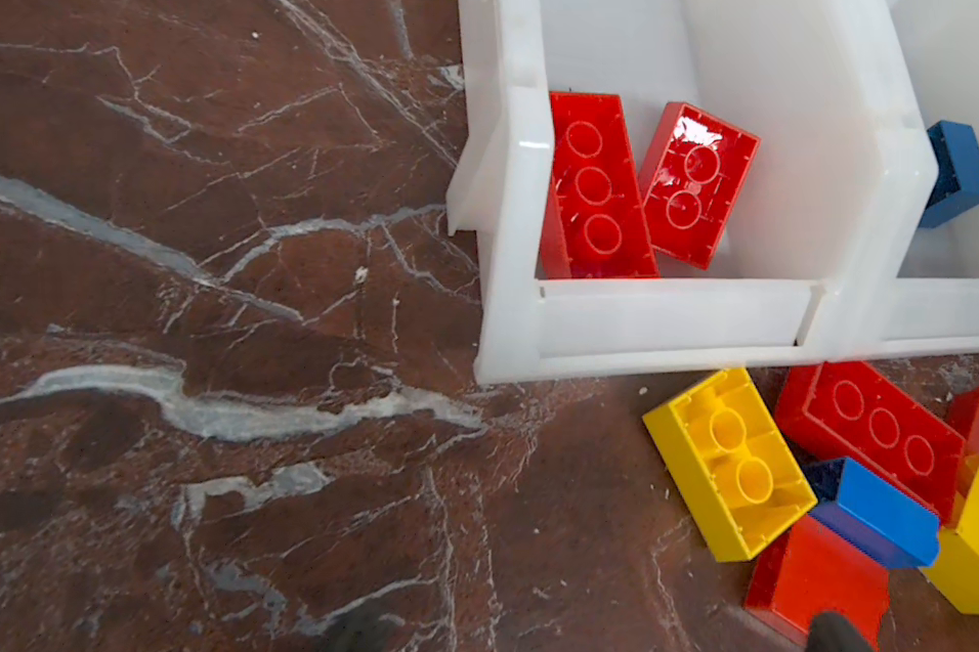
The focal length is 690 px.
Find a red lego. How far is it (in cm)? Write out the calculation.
Position in the image: (844, 409)
Edges: (787, 380), (959, 473)
Size in pixels = √((959 − 787)² + (473 − 380)²) = 196 px
Real size ≈ 7.0 cm
Distance = focal length × real size / size in pixels = 690 × 7.0 / 196 = 24.6 cm
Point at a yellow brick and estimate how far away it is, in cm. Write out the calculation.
Position in the image: (714, 431)
Edges: (681, 494), (783, 439)
Size in pixels = √((783 − 681)² + (494 − 439)²) = 116 px
Real size ≈ 3.7 cm
Distance = focal length × real size / size in pixels = 690 × 3.7 / 116 = 22.0 cm
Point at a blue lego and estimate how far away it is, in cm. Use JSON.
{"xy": [960, 192], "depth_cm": 28.5}
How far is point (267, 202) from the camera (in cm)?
20.9
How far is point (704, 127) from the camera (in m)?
0.249
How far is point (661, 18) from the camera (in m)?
0.295
